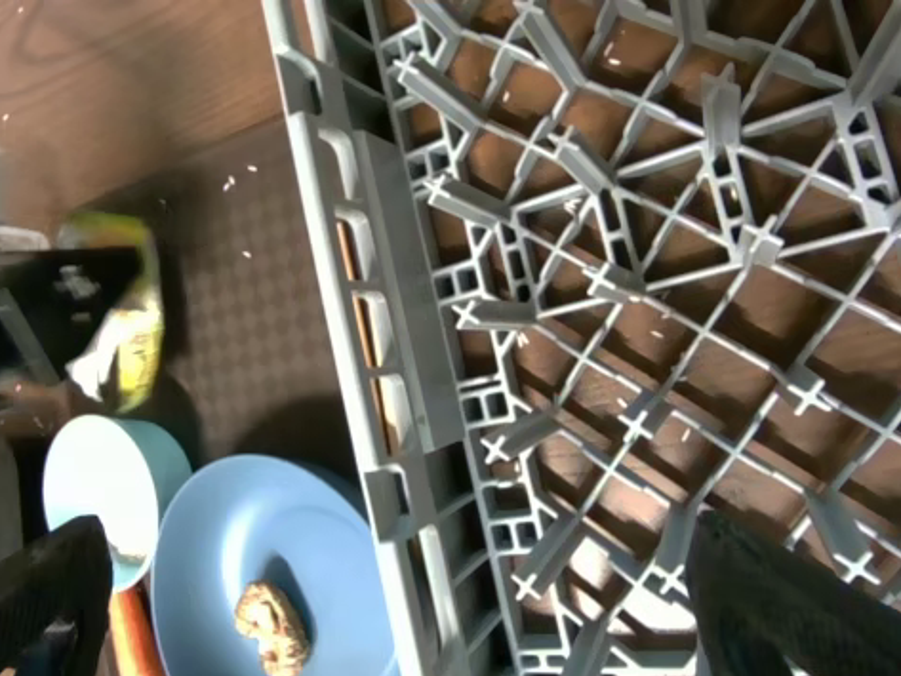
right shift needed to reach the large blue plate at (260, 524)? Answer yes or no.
no
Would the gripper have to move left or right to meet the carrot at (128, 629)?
That's left.
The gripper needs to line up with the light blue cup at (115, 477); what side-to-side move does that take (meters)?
That's 0.21 meters to the left.
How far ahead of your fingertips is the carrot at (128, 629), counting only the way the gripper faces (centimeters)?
25 centimeters ahead.
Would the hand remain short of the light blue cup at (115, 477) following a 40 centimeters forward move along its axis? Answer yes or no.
no
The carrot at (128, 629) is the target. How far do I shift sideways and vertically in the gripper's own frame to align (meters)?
In the end effector's frame, pointing the fingers straight at the carrot at (128, 629) calls for a shift of 0.20 meters to the left and 0.31 meters down.
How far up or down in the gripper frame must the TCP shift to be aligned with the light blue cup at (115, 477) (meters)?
The TCP, moving up or down in the gripper's frame to center on the light blue cup at (115, 477), needs to go 0.20 meters down.
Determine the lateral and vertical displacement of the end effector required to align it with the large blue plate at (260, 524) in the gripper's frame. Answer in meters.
Go 0.09 meters to the left and 0.20 meters down.
